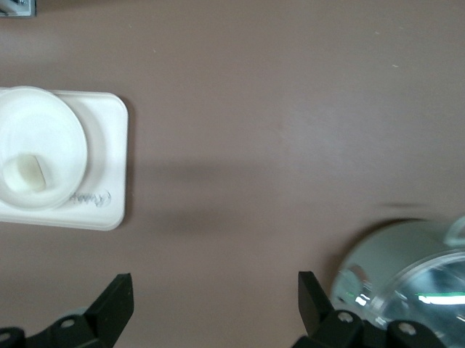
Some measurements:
To get rid of the bun with a single half-width crop, which side should I cut away, right or left? -> left
Does a rightward nudge carry the bun away from the centre or toward the centre of the image? -> toward the centre
If you pull the tray at (x=106, y=167) toward the centre of the photo, on which side of it are you, right or left? -> right
Suppose the left side of the image were blacked out. Would the part of the tray at (x=106, y=167) be hidden? -> yes
